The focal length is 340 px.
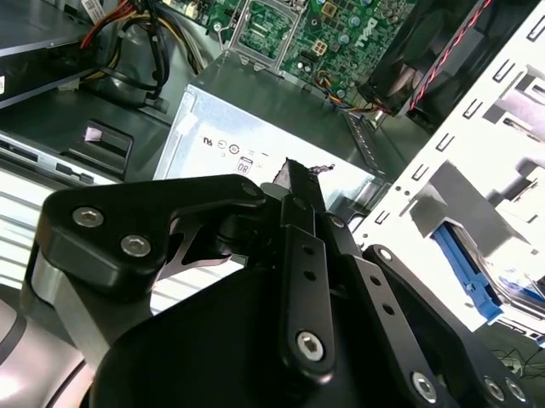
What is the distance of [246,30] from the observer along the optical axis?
11.75 inches

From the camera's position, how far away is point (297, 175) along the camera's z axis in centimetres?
14.5

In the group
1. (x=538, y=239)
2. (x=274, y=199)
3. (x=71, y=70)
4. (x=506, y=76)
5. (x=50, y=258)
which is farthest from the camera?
(x=538, y=239)

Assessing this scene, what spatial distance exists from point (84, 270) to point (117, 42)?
30.4 centimetres

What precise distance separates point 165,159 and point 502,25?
0.202m

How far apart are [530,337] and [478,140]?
0.200 metres

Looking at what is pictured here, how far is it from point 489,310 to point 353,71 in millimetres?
244

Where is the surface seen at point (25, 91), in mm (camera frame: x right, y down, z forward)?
(-178, -80, 241)

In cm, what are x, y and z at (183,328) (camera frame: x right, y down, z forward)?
(-1.7, 2.4, 6.4)

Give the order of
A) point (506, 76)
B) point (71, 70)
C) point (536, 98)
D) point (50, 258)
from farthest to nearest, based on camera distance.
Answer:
point (536, 98) > point (71, 70) > point (506, 76) > point (50, 258)

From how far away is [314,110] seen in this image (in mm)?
286

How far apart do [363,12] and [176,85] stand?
18.9 centimetres

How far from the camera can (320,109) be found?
11.88 inches

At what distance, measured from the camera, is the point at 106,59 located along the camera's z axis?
31.7cm

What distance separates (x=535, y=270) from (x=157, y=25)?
22.02 inches

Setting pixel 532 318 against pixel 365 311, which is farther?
pixel 532 318

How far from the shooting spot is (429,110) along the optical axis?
0.195 m

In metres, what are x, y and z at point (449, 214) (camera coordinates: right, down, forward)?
(0.201, 0.014, 0.378)

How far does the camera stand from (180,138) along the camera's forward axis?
0.213 meters

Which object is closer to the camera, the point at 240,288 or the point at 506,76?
the point at 240,288

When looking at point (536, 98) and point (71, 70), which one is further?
point (536, 98)

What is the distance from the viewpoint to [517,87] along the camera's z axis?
0.318m

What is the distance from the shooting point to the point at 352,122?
317 mm
